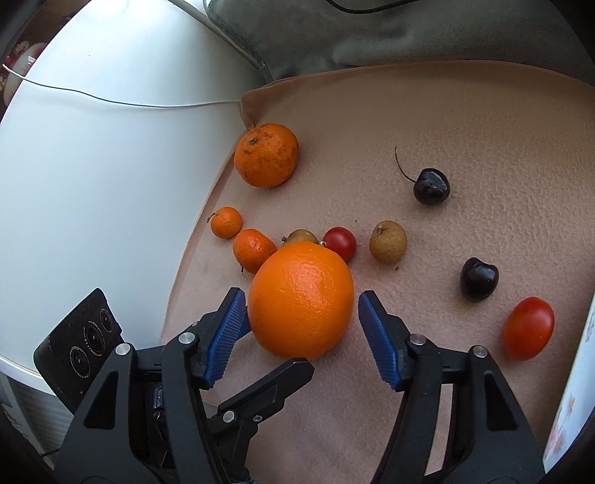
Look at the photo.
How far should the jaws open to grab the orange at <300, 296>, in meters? 0.058
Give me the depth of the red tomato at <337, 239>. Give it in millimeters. 155
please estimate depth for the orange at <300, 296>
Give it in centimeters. 11.0
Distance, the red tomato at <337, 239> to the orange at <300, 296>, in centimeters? 5.9
